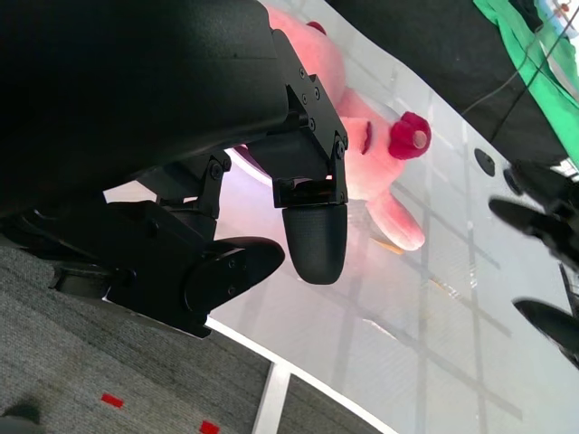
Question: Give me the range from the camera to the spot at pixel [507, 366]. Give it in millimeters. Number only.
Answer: 421

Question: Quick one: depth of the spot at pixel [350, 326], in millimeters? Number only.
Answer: 305

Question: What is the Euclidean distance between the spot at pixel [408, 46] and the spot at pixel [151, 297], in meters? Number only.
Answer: 0.947

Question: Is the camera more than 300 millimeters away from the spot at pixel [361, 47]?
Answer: Yes

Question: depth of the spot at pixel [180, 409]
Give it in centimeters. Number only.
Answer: 85.2

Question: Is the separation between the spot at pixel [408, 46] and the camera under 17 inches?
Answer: No

